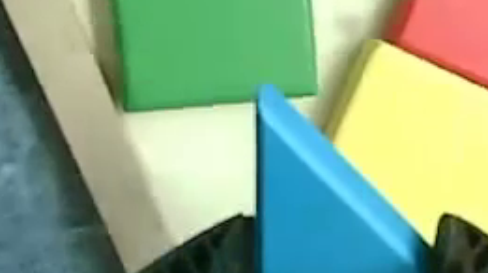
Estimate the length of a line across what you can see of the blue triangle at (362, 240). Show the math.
Physical span ≈ 2.2 cm
Endpoints: (257, 240), (421, 240)
Span in pixels = 421 - 257 = 164 px
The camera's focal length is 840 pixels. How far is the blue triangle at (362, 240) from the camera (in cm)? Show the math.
Distance = focal length · physical span / span in pixels = 840 · 2.2 / 164 = 11.3 cm
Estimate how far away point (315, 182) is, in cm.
10.6
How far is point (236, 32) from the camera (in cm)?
14.7
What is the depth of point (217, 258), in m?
0.113
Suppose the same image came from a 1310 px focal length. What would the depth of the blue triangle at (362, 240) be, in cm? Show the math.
Distance = focal length · physical span / span in pixels = 1310 · 2.2 / 164 = 17.6 cm
